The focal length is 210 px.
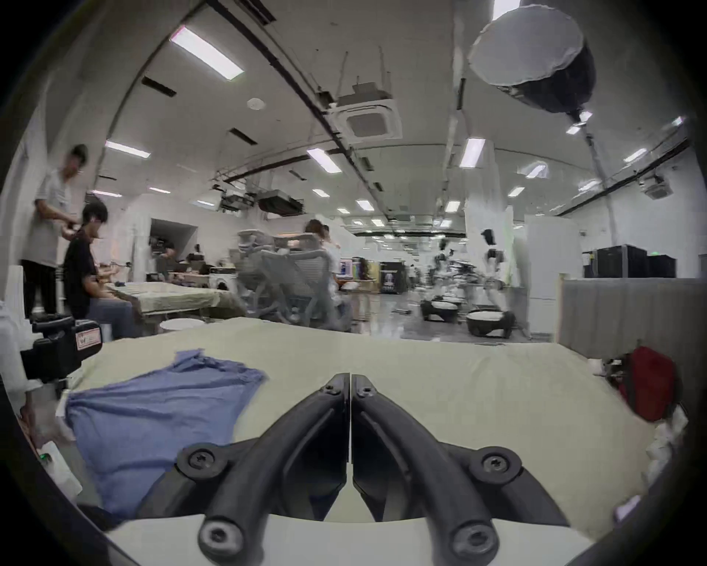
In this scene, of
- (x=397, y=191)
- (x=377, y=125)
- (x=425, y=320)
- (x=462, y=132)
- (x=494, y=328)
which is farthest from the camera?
(x=397, y=191)

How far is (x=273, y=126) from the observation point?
4.647 metres

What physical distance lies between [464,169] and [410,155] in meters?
1.867

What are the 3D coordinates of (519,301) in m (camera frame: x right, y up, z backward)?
(2.656, -0.287, -2.682)

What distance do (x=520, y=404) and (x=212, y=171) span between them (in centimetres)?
940.0

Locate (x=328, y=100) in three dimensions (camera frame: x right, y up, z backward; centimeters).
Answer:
(-57.8, 417.1, -358.3)

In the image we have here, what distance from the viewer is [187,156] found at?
5022 millimetres

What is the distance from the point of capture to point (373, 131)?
292.3cm

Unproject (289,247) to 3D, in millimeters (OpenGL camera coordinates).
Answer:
(-377, 212, -1180)

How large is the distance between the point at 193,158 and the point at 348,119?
21.422 feet

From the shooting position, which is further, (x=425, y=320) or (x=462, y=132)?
(x=462, y=132)

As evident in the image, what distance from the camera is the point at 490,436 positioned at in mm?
292

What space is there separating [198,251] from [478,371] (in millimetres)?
6689

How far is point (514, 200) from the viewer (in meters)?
5.503

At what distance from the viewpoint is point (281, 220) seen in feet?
25.338

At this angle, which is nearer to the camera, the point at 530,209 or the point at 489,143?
the point at 489,143

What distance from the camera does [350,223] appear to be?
8.549 meters

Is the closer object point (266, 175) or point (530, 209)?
point (530, 209)

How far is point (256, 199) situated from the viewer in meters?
6.372

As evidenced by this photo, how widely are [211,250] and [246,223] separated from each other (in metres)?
1.839

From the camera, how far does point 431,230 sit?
7508mm

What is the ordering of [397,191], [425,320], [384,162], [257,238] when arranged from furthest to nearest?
[397,191]
[384,162]
[425,320]
[257,238]

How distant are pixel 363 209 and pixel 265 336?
8023 millimetres
